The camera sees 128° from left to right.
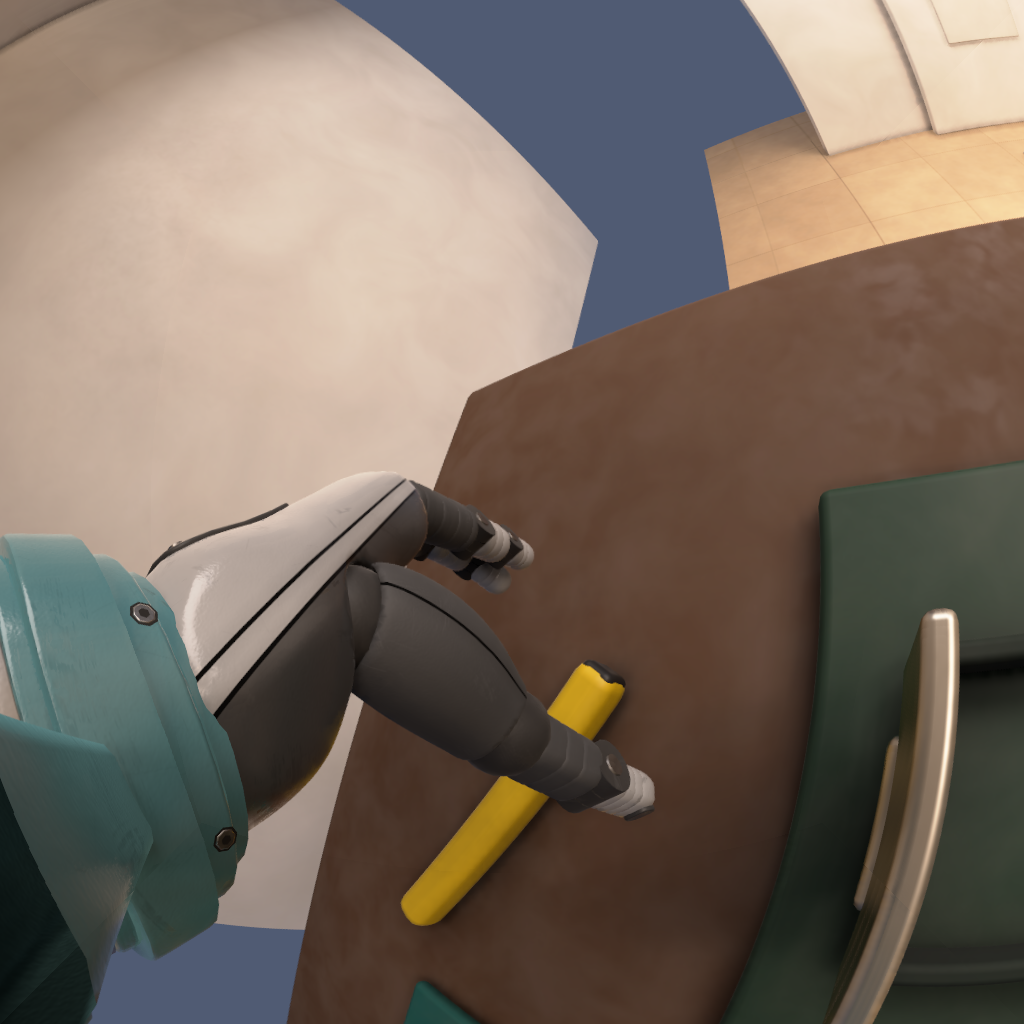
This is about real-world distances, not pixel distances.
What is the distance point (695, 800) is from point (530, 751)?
0.10m

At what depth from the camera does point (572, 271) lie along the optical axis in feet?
6.73

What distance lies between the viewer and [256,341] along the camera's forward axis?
3.198 ft

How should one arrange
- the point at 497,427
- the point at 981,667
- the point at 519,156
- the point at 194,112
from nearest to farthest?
1. the point at 981,667
2. the point at 497,427
3. the point at 194,112
4. the point at 519,156

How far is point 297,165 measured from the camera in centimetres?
104.9

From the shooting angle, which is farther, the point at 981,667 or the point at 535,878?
the point at 535,878

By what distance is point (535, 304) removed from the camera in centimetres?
179.5

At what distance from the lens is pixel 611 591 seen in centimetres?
22.2

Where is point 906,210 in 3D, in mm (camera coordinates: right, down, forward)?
(1393, -1064, 937)

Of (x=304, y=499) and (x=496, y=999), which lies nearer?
(x=304, y=499)

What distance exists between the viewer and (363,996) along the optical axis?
172 millimetres

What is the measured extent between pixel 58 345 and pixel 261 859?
1.29 m

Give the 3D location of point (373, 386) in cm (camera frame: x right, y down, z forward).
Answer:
(-38.8, -35.1, 121.6)

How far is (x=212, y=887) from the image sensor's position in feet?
0.11

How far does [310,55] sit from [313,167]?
724mm

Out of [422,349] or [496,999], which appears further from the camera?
[422,349]

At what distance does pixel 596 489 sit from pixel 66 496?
103.2 cm

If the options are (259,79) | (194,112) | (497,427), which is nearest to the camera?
(497,427)

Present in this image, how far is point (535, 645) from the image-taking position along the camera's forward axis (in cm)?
23.9

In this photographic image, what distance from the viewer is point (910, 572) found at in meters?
0.11

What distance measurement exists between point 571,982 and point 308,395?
1206 millimetres

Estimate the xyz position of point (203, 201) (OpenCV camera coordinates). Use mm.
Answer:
(-837, -842, 846)

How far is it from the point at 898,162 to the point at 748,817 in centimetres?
232.6
